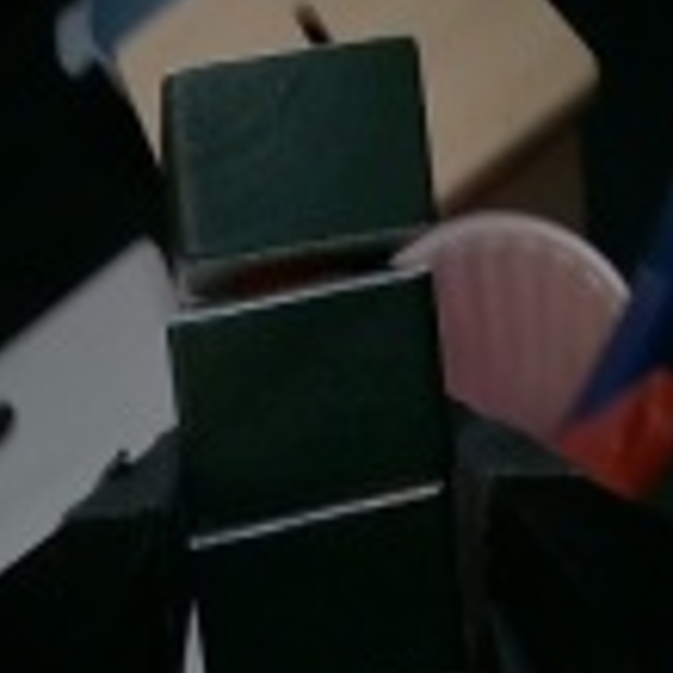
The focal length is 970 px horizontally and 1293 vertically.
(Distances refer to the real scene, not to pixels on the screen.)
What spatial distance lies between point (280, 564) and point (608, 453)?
12.7cm

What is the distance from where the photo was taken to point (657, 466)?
217 mm

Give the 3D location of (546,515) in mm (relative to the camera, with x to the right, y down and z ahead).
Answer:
(22, 14, 106)

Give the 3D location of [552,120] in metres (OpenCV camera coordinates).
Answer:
(0.075, -0.056, 0.343)

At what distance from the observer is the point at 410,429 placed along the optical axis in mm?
129

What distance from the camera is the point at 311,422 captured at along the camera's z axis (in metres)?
0.127

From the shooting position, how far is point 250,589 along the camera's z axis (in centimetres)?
12.6

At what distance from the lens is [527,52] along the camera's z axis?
352 mm

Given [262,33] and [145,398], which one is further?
[145,398]

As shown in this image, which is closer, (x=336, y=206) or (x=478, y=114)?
(x=336, y=206)

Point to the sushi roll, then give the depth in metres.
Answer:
(293, 250), 0.128 metres

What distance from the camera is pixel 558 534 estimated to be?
0.102 metres

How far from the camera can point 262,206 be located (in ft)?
0.421

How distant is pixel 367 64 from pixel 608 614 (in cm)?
6.6

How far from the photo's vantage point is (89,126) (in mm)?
556

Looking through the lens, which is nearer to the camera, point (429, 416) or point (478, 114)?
point (429, 416)

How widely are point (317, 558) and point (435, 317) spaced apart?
0.028 meters
